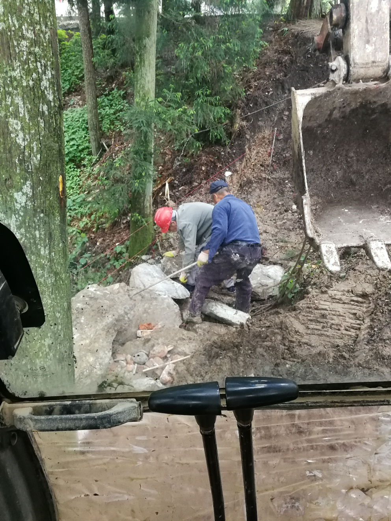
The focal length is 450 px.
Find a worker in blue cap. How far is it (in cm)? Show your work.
Location: (228, 249)
Edge pixels: (198, 322), (227, 184)
Apparent size = √((227 − 198)² + (322 − 184)²) = 141 px
True size ≈ 147.5 cm
Depth = focal length × true size ÷ apparent size = 450 × 147.5 ÷ 141 = 470.7 cm
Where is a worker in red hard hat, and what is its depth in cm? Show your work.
Location: (189, 235)
Edge pixels: (179, 206), (229, 291)
Apparent size = √((229 − 179)² + (291 − 206)²) = 99 px
True size ≈ 101.2 cm
Depth = focal length × true size ÷ apparent size = 450 × 101.2 ÷ 99 = 460.0 cm
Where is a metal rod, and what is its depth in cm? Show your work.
Location: (165, 278)
Edge pixels: (131, 296), (196, 261)
Apparent size = √((196 − 131)² + (296 − 261)²) = 74 px
True size ≈ 77.6 cm
Depth = focal length × true size ÷ apparent size = 450 × 77.6 ÷ 74 = 471.9 cm
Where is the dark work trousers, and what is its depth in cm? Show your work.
Location: (226, 271)
Edge pixels: (188, 309), (259, 246)
Apparent size = √((259 − 188)² + (309 − 246)²) = 95 px
True size ≈ 99.6 cm
Depth = focal length × true size ÷ apparent size = 450 × 99.6 ÷ 95 = 471.8 cm
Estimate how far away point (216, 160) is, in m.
4.535
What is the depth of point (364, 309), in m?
4.764
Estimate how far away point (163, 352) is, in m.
4.650
